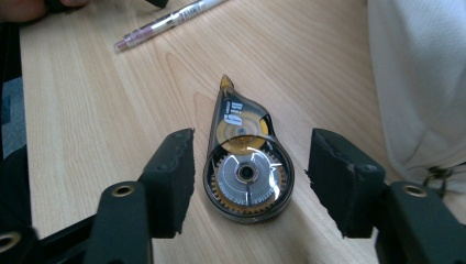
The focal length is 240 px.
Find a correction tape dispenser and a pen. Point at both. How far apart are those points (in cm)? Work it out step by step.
Correction tape dispenser: pixel (247, 168), depth ≈ 13.0 cm
Pen: pixel (177, 18), depth ≈ 22.8 cm
Difference in the image plane ≈ 14.3 cm
Depth difference = 22.8 − 13.0 = 9.8 cm
Total distance = √(difference in the image plane² + depth difference²) = √(14.3² + 9.8²) = 17.3 cm
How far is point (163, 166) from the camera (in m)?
0.072
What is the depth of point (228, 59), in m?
0.198
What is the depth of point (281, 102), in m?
0.168
